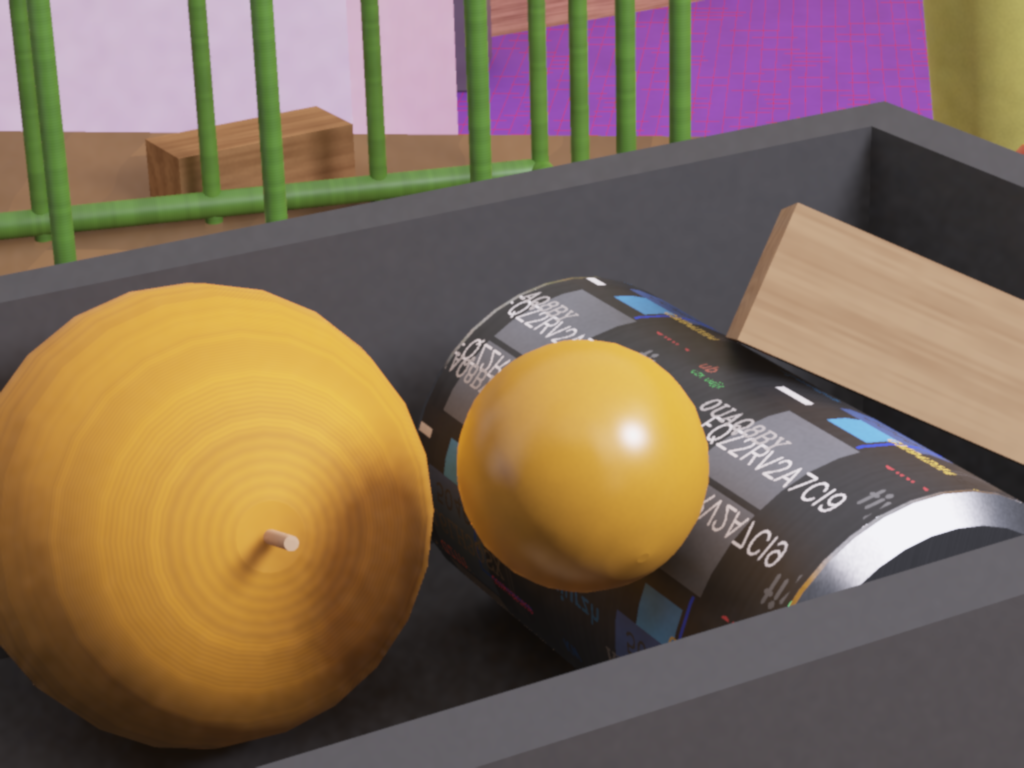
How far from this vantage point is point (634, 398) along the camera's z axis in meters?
0.371

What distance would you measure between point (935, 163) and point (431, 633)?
0.147 meters

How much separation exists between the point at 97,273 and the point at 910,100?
294.6cm

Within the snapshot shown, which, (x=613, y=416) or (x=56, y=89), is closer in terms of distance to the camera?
(x=613, y=416)

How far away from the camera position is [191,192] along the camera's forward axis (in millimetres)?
720

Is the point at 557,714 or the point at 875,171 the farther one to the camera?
the point at 875,171

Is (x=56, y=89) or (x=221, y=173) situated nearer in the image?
(x=56, y=89)

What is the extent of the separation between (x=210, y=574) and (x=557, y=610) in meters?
0.063

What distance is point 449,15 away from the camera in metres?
2.390

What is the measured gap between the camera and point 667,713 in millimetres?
308

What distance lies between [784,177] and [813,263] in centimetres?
11.1

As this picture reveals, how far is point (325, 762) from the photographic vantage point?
29.7 centimetres

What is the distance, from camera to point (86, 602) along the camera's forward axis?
398 mm

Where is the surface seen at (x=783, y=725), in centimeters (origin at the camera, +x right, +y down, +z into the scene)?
(3.5, 4.5, 31.8)

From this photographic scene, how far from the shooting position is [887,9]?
3772mm

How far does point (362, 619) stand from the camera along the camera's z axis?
0.413 meters

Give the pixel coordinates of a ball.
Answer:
(582, 466)

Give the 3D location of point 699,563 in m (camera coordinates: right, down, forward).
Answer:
(0.030, 0.028, 0.387)
